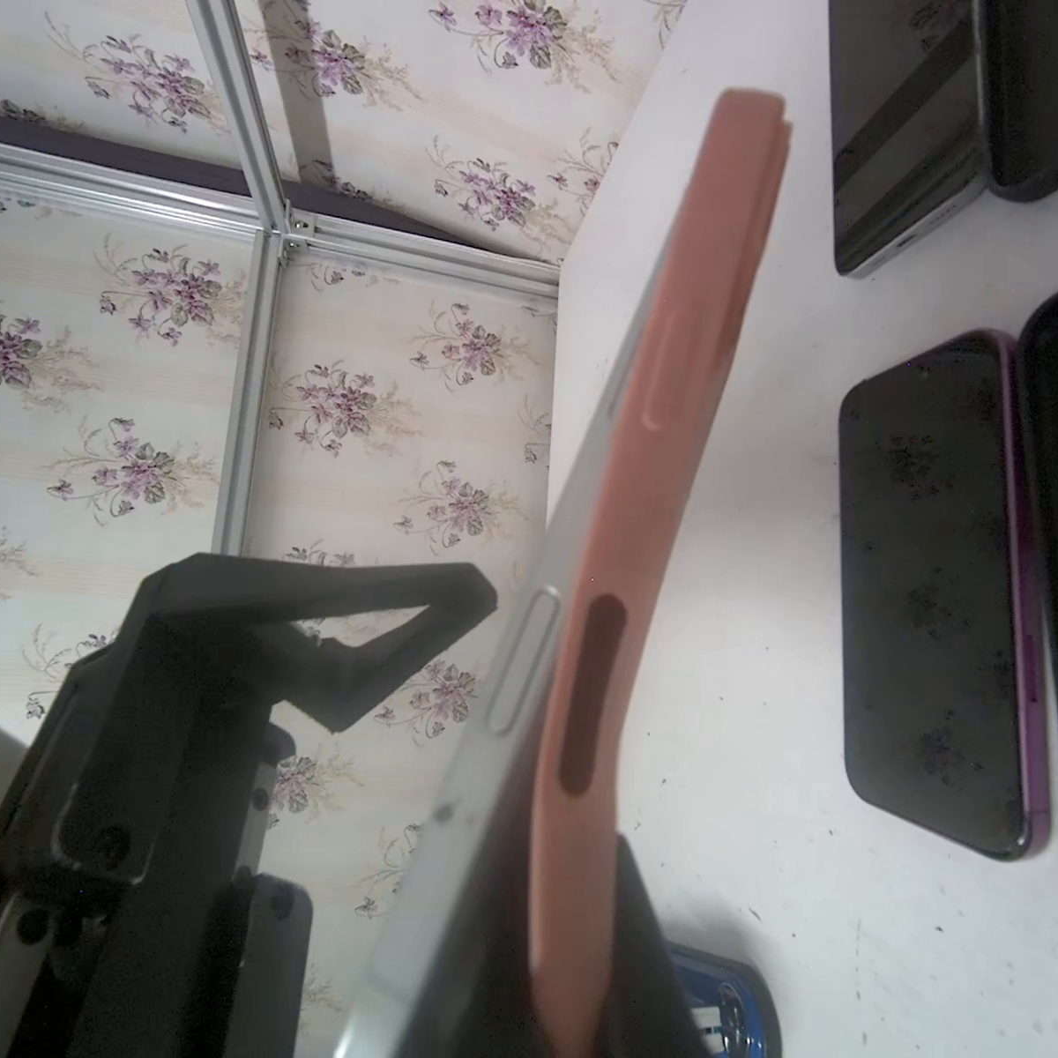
Q1. Check whether the width of the phone at pixel (937, 534) is under 93mm. Return a boolean.
A1. True

